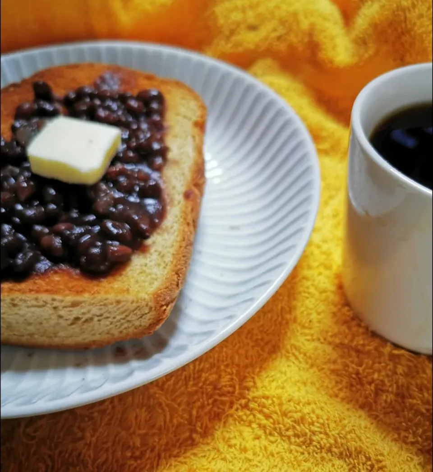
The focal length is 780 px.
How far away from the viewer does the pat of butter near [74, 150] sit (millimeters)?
The pat of butter near [74, 150] sits about 296 mm away.
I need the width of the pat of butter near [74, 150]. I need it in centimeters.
Somewhere near 2.5 cm.
